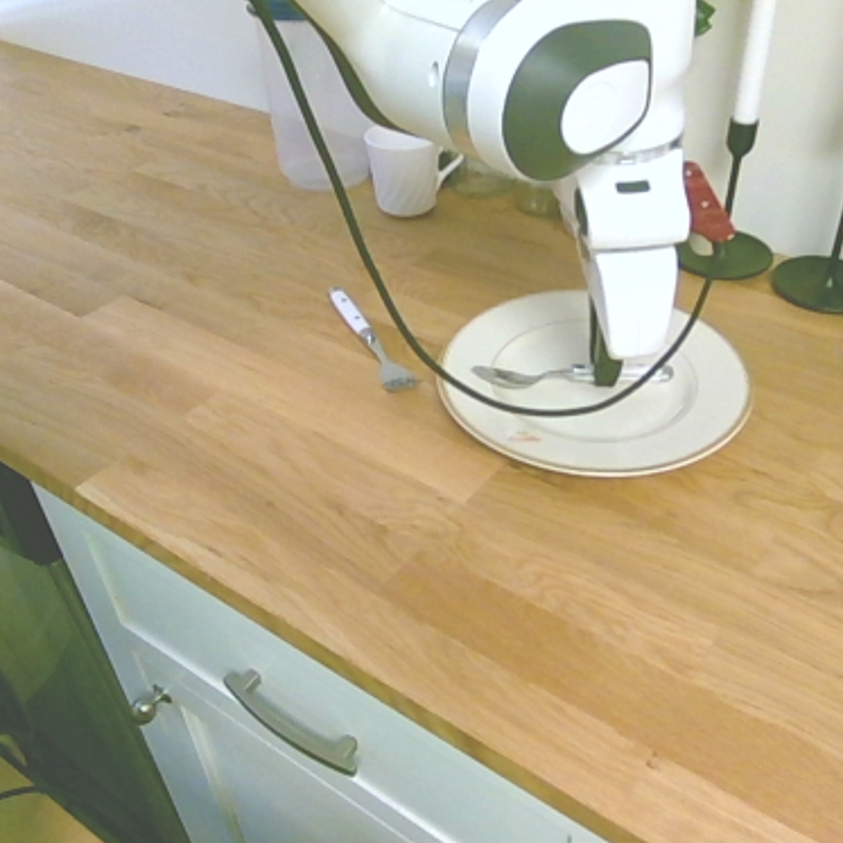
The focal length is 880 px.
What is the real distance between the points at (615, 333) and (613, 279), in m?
0.038
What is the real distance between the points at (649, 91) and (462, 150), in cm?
11.0
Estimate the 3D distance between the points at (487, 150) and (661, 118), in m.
0.128
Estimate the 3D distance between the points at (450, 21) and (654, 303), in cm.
20.7
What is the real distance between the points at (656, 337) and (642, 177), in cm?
10.2
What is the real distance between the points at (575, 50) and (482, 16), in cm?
5.6
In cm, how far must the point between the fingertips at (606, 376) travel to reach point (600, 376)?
1.6
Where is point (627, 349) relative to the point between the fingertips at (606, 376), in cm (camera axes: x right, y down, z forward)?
-0.6, -1.1, -14.6
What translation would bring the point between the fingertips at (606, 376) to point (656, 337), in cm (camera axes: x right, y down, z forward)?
1.2, -1.8, -15.0
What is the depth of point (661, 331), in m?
0.570
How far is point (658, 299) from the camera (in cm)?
55.7
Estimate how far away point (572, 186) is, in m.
0.562
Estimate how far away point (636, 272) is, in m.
0.549
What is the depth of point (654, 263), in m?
0.549
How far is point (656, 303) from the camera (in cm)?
55.8
